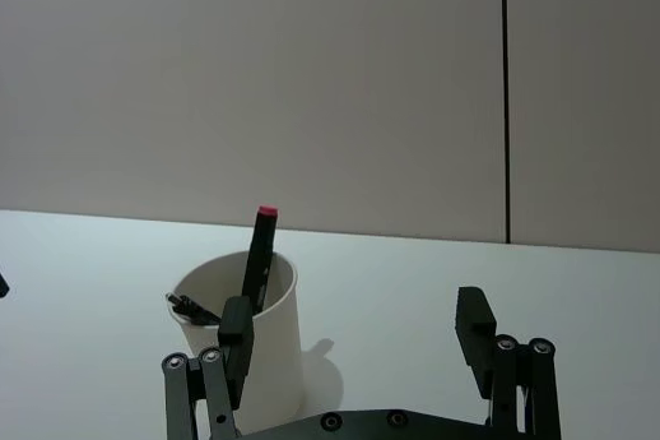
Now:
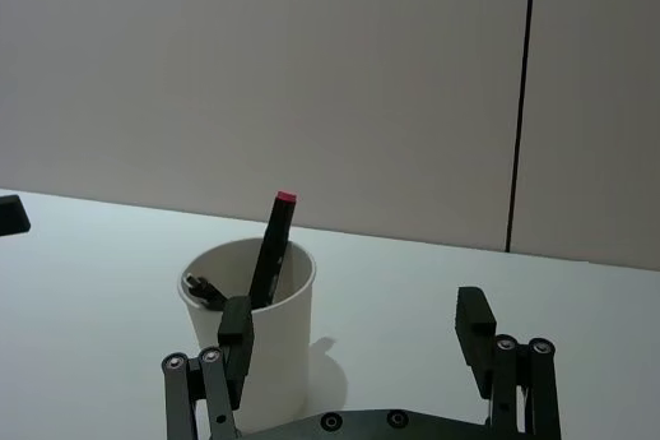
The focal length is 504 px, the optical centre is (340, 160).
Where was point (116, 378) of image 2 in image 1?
[129, 389]
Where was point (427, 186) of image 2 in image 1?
[422, 184]
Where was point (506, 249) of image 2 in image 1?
[506, 240]
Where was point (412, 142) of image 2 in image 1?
[402, 142]
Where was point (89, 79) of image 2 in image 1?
[94, 104]
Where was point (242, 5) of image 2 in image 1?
[227, 22]
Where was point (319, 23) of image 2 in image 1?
[301, 34]
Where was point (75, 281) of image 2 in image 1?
[92, 297]
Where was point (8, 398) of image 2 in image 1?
[31, 412]
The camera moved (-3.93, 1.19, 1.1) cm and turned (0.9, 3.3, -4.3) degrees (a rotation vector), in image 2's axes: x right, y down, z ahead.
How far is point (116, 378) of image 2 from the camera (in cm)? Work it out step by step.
In image 1: (129, 389)
Lens distortion: small
Without the rotation = (129, 389) rotated by (-0.9, -3.3, 4.3) degrees = (75, 387)
Disparity in x = 75 - 116 = -41 px
Pixels from centre = 75 - 340 = -265 px
Depth = (focal length * move right - pixels from centre * move ahead) / disparity = (504 * (-3.93) - (-265) * 1.1) / (-41) = (-1980.72 - (-291.5)) / (-41) = -1689.22 / (-41) = 41.2 cm
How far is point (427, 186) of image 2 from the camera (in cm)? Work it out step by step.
In image 1: (422, 184)
Lens distortion: small
Without the rotation = (422, 184) rotated by (-0.9, -3.3, 4.3) degrees = (390, 197)
Disparity in x = 390 - 427 = -37 px
Pixels from centre = 390 - 340 = 50 px
Depth = (focal length * move right - pixels from centre * move ahead) / disparity = (504 * (-3.93) - 50 * 1.1) / (-37) = (-1980.72 - 55) / (-37) = -2035.72 / (-37) = 55.0 cm
